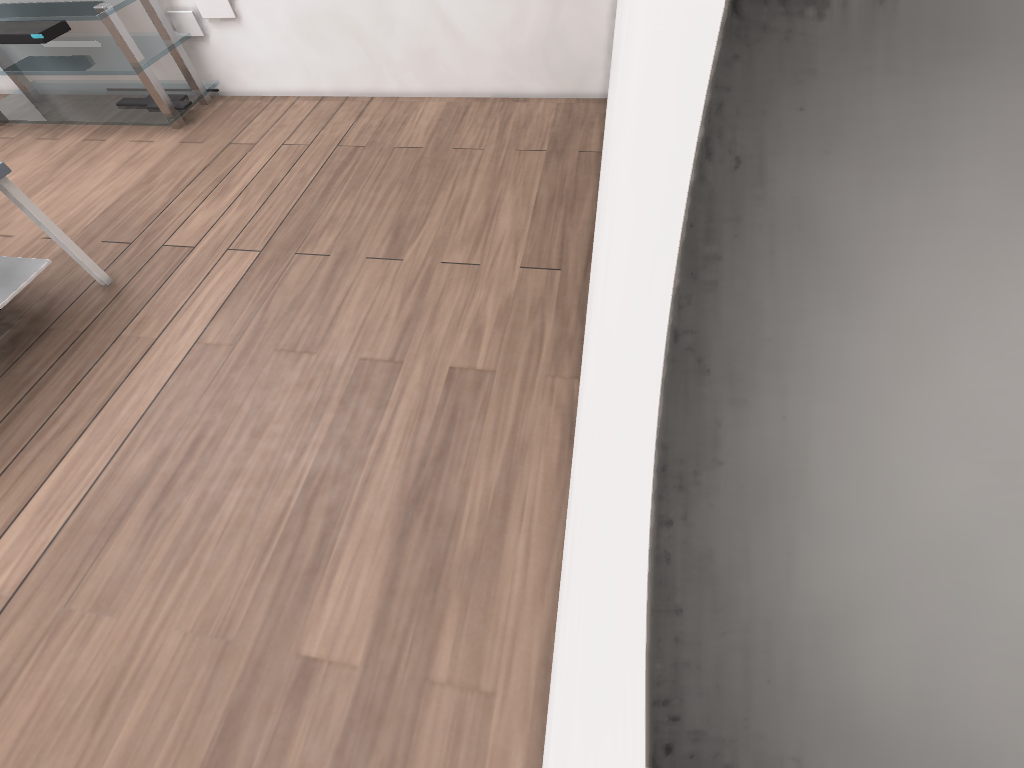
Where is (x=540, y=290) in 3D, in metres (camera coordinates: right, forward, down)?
(0.093, 1.485, -0.306)

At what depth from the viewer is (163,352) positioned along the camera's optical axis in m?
1.432

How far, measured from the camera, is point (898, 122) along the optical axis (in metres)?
0.099

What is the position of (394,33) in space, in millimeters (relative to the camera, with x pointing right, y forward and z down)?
(-554, 2140, -1651)

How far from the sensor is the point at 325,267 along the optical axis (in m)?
1.620

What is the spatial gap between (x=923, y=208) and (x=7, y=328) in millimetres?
2313

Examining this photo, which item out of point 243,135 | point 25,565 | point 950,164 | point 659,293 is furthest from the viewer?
point 243,135

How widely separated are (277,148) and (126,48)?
2.427 feet

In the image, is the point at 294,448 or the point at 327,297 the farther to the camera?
the point at 327,297

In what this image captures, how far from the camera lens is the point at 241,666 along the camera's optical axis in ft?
3.019

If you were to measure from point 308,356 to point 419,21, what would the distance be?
173.9 cm

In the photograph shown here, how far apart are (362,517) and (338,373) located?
46.0cm

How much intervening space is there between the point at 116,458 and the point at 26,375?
21.17 inches

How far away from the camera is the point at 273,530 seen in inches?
42.47

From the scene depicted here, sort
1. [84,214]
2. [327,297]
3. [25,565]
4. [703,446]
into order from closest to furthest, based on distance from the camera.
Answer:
[703,446] → [25,565] → [327,297] → [84,214]

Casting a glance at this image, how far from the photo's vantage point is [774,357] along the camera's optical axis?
0.151 meters

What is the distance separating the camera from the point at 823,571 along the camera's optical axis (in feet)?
0.364

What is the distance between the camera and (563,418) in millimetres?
1204

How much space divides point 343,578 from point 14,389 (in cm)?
127.2

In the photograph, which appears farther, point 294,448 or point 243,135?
point 243,135

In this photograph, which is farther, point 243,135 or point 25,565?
point 243,135

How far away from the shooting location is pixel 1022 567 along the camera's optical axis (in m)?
0.063

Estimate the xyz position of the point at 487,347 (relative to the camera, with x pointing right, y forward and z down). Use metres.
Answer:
(-0.073, 1.360, -0.109)
